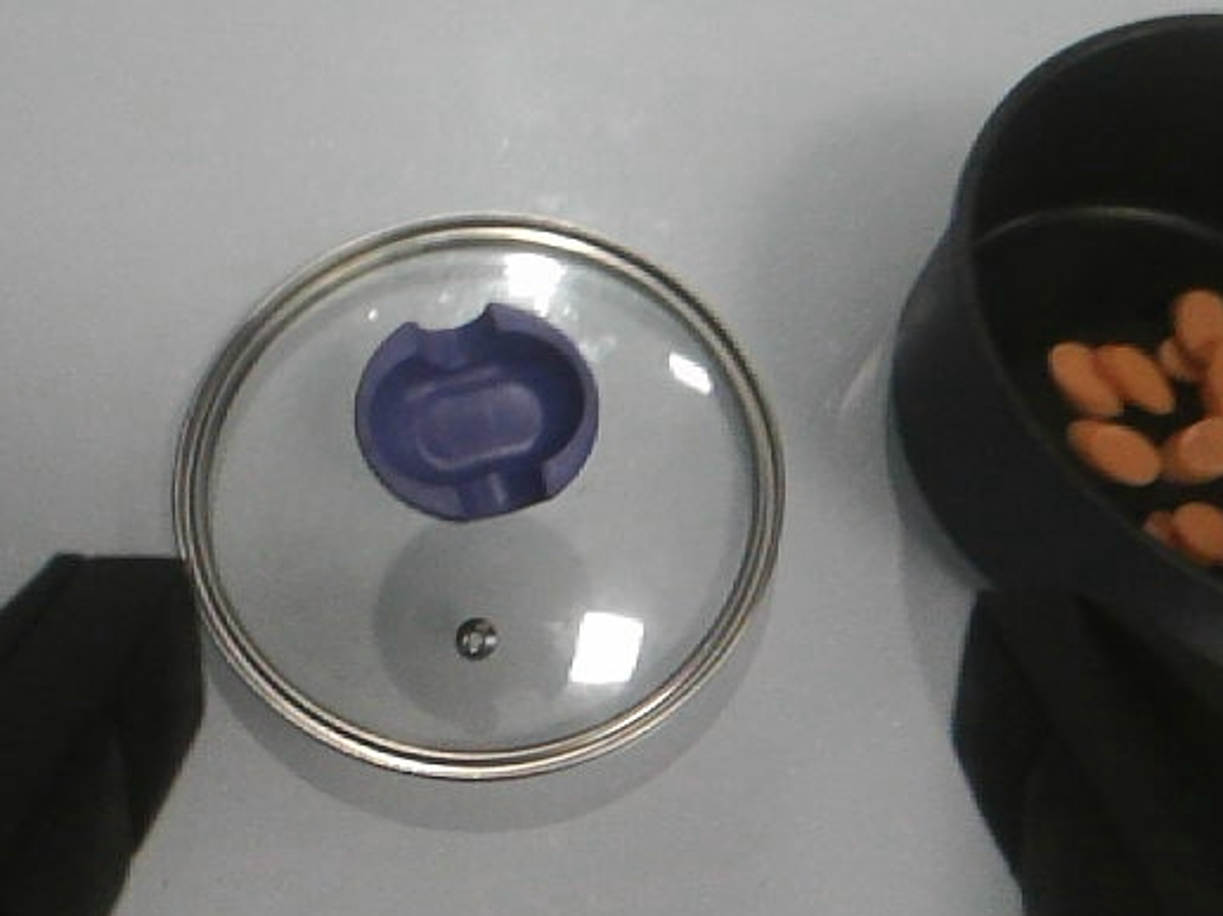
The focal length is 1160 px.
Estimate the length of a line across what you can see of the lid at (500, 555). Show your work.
Real size ≈ 17.2 cm
Opposite edges: (391, 229), (570, 764)
Size in pixels = √((570 − 391)² + (764 − 229)²) = 564 px
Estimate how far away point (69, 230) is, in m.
0.373
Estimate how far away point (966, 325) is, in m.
0.276
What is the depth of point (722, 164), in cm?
39.3
